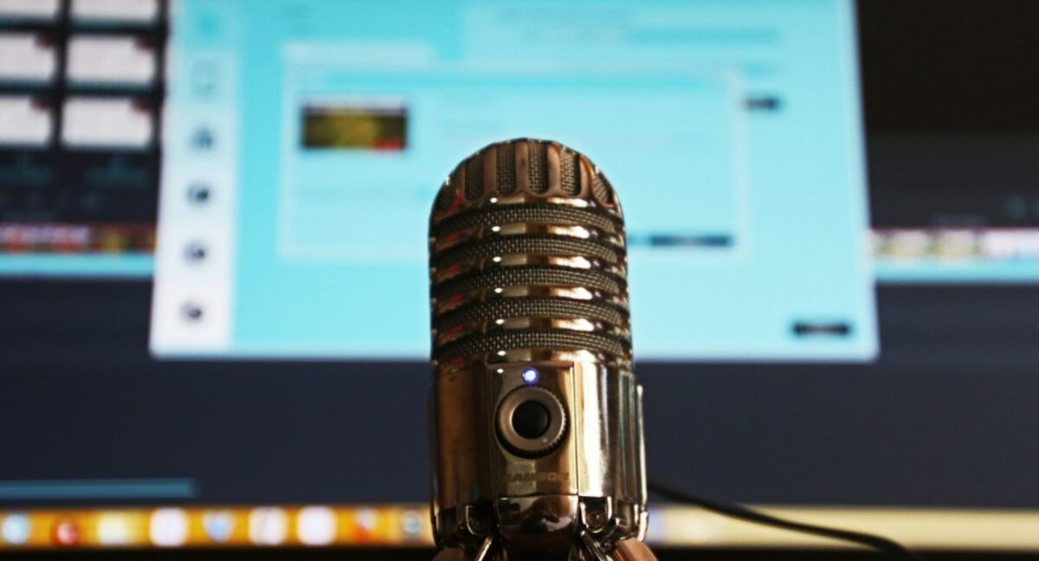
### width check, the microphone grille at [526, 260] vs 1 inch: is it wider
Yes.

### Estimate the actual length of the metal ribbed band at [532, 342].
1.9 inches, roughly.

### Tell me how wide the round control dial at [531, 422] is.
Around 0.7 inches across.

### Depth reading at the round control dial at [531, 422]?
Roughly 16.9 inches from the viewpoint.

